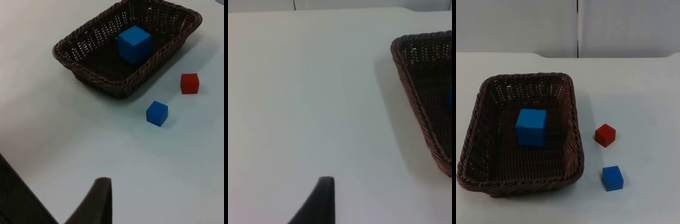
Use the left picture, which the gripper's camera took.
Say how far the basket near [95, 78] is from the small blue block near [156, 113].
~0.123m
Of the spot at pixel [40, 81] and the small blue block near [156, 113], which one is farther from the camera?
the spot at pixel [40, 81]
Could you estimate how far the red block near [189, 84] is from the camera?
~0.532m
